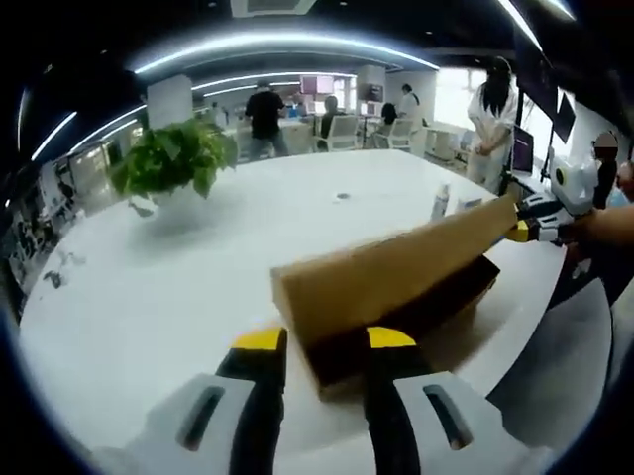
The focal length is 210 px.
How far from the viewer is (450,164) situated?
3784 millimetres

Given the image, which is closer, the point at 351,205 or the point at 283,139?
the point at 351,205

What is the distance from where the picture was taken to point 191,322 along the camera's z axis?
26.6 cm

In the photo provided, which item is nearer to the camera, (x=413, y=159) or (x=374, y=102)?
(x=413, y=159)

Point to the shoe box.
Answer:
(436,312)

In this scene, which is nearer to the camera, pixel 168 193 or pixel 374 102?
pixel 168 193

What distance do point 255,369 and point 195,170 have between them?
46.6 centimetres

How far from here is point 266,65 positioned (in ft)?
13.04

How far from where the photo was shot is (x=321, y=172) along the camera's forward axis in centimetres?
81.1

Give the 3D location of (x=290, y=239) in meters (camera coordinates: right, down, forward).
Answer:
(-0.073, 0.009, 0.448)

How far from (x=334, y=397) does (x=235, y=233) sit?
41.1cm

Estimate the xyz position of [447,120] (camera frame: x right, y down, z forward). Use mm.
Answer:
(3055, -2875, 3967)

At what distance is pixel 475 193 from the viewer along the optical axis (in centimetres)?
68.9

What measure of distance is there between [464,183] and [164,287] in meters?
1.11

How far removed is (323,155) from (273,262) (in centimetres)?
82.1

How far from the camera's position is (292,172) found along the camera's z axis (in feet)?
2.70

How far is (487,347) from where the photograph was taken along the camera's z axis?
0.692 feet

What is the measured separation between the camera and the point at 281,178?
30.21 inches
